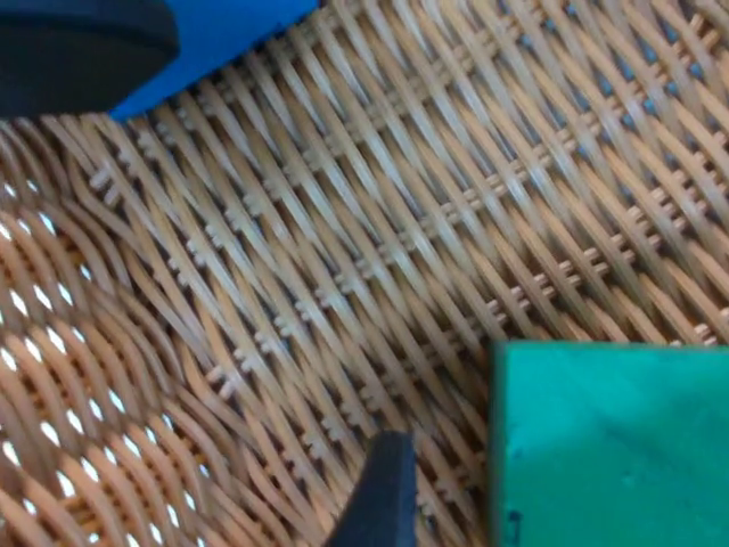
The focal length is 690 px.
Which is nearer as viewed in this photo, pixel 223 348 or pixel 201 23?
pixel 201 23

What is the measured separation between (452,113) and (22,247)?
8.9cm

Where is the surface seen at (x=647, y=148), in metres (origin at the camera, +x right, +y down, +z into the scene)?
(0.057, -0.029, 0.141)

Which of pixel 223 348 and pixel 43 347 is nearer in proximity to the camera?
pixel 43 347

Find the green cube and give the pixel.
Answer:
(608,446)

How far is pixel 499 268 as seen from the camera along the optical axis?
144 mm

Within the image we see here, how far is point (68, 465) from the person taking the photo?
11.4 cm

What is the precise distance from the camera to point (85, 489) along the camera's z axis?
113mm

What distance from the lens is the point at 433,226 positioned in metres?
0.14

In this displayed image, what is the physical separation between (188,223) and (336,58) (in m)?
0.05

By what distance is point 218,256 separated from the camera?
5.87 inches

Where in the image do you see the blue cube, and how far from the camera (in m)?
[218, 33], 0.132 m

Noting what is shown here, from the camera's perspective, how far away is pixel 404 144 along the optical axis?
14.6 cm

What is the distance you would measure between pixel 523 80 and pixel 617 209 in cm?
3.3

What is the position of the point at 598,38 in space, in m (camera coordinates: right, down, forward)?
(0.048, -0.052, 0.143)

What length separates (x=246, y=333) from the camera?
5.79 inches

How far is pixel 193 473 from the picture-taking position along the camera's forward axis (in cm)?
13.4

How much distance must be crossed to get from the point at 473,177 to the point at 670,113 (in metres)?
0.04
